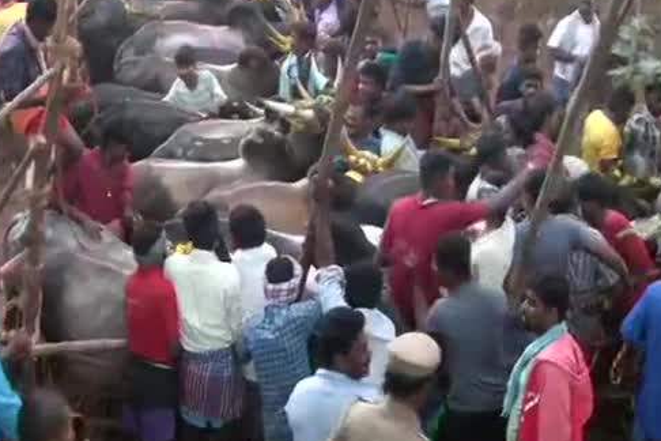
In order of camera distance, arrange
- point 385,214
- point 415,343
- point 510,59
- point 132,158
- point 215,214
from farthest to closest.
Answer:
point 510,59 → point 132,158 → point 385,214 → point 215,214 → point 415,343

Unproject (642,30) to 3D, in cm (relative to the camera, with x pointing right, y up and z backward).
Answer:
(107, 65, -491)

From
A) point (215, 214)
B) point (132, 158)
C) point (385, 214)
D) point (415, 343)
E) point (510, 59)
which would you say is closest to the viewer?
point (415, 343)

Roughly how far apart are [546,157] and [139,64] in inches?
157

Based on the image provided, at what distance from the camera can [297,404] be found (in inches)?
184

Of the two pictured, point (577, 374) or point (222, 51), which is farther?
point (222, 51)

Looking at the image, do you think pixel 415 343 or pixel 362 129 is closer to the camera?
pixel 415 343

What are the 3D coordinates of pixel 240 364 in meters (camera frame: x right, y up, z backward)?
(-0.36, -0.56, -5.57)

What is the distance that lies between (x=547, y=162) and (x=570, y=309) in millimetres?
895

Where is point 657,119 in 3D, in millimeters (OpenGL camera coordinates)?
(1630, 507, -7135)

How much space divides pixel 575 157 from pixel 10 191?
291cm

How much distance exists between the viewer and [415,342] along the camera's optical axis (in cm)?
430

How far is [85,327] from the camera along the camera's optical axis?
20.1 feet

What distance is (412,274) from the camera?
587 cm

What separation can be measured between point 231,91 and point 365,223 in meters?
2.49

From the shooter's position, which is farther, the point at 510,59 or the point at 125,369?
the point at 510,59

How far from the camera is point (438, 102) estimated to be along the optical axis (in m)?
7.89

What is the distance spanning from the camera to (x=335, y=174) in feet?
21.7

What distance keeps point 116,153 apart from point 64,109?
0.34 meters

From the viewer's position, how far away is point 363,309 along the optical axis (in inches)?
201

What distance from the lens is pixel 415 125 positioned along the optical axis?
25.8 feet

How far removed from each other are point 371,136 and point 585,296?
89.5 inches

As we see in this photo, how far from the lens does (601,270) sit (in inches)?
229
